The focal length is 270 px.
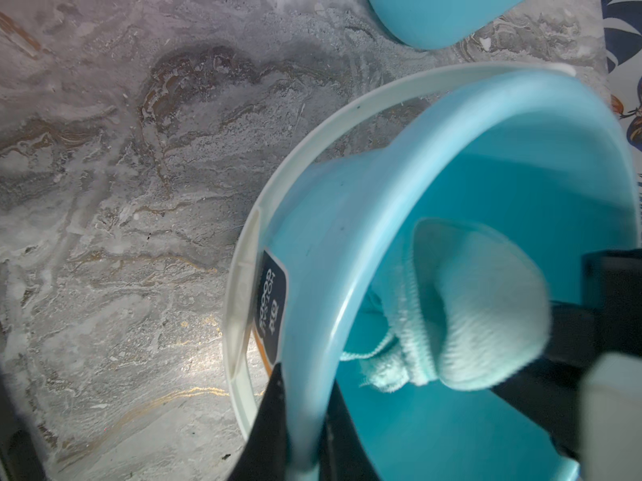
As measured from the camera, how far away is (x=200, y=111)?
225mm

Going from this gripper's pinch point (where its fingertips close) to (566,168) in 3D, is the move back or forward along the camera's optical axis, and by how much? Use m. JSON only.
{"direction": "forward", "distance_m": 0.036}

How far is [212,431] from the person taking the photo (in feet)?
0.819

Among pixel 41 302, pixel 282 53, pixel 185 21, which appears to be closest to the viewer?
pixel 41 302

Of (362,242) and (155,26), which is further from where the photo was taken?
(155,26)

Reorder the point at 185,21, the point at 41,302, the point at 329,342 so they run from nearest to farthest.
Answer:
the point at 329,342 → the point at 41,302 → the point at 185,21

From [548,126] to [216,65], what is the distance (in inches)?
9.43

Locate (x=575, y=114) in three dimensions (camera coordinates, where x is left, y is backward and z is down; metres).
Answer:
(-0.092, -0.102, -0.043)

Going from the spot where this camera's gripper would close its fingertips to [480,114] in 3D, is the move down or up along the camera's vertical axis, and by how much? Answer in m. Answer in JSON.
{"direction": "up", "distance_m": 0.080}

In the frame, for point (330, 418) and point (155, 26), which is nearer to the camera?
point (330, 418)

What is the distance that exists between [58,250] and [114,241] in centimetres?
3.6

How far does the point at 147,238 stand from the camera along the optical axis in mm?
216

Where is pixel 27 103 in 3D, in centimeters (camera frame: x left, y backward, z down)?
(21.0, -17.6, -9.2)

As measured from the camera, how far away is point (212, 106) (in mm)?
228

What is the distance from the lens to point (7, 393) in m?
0.185

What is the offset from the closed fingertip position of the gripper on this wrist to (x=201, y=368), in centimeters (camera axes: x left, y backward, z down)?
(10.4, -14.5, 6.1)

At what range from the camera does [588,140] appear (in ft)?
0.379

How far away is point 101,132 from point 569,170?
0.298 meters

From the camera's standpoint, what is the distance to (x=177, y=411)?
0.236 metres

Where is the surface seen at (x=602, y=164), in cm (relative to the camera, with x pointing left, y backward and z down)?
(-12.5, -12.6, -3.2)

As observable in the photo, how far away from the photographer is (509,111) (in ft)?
0.268

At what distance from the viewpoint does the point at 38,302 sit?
7.46 inches

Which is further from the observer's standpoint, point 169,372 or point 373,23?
point 373,23

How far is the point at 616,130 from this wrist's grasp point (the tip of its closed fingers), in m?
0.152

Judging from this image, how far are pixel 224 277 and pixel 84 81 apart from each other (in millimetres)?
177

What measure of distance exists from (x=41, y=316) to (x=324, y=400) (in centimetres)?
24.3

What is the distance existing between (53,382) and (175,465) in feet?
0.395
